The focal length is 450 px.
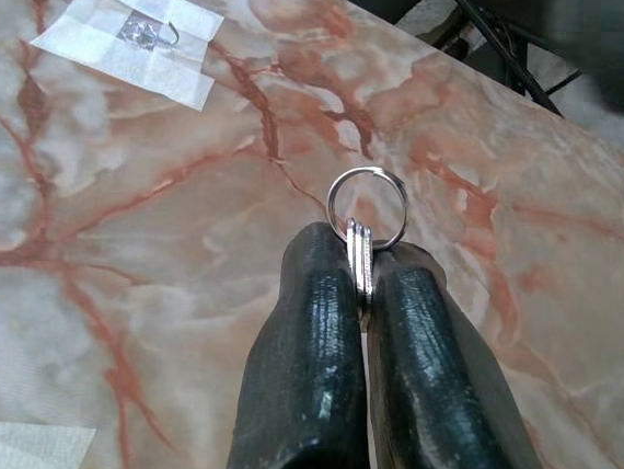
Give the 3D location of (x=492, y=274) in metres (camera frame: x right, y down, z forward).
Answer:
(0.141, 0.031, 0.341)

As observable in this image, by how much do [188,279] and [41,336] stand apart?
0.243ft

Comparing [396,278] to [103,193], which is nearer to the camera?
[396,278]

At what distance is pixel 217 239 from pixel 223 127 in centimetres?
8.5

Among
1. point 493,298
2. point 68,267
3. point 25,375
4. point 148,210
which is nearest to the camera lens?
point 25,375

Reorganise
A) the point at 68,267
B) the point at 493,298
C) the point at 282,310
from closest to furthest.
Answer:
1. the point at 282,310
2. the point at 68,267
3. the point at 493,298

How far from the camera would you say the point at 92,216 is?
9.59 inches

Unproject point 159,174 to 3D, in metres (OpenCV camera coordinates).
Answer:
(-0.093, -0.037, 0.269)

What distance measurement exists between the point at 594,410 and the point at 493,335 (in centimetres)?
10.0

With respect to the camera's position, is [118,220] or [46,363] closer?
[46,363]

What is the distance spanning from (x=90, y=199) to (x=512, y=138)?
1.265 feet

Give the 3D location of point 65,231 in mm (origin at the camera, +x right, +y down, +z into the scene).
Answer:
(-131, -2, 235)

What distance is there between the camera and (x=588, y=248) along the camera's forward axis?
1.329 feet

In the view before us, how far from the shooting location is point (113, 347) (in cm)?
22.0

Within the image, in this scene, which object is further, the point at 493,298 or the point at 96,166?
the point at 493,298

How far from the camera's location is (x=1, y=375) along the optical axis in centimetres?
19.9

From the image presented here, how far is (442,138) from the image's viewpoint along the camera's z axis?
39.0 cm

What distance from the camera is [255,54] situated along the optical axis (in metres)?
0.34

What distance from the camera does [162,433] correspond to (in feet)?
0.70

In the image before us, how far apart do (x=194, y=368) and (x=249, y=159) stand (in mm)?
140

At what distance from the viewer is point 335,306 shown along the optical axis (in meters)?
0.07

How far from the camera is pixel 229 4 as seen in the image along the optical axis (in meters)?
0.36

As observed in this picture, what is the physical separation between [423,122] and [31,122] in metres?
0.30
